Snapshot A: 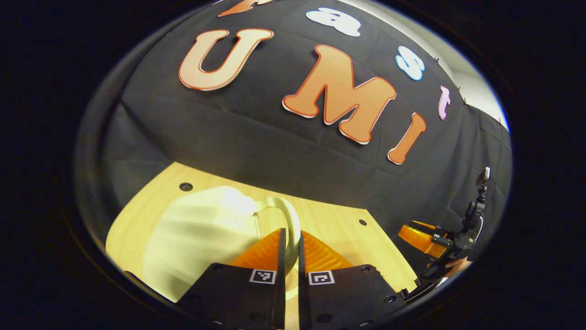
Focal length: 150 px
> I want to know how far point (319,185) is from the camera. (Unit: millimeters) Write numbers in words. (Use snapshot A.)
six hundred fifty-seven millimetres
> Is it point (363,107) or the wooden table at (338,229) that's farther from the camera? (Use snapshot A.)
the wooden table at (338,229)
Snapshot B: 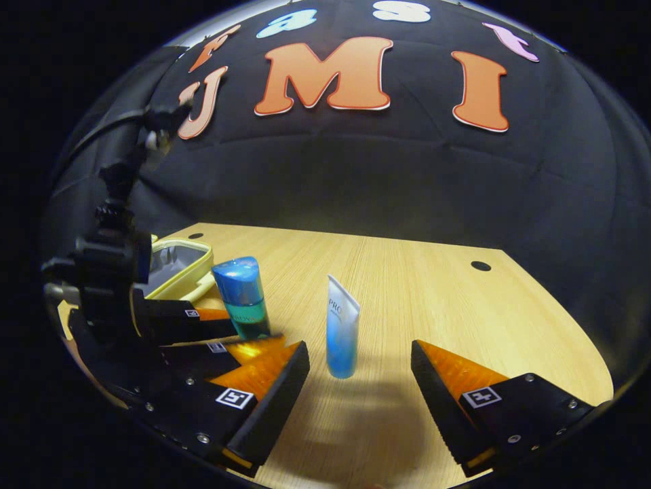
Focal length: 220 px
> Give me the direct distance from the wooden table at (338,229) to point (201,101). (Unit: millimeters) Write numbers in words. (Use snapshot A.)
seven hundred ninety-eight millimetres
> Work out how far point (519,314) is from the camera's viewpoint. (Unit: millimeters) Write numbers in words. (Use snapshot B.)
two hundred forty-four millimetres
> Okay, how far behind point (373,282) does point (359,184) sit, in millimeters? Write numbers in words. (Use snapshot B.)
one hundred thirty-eight millimetres
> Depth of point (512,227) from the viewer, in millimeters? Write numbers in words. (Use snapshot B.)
four hundred forty-four millimetres
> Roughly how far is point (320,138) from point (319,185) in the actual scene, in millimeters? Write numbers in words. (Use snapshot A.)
two hundred fifty-seven millimetres
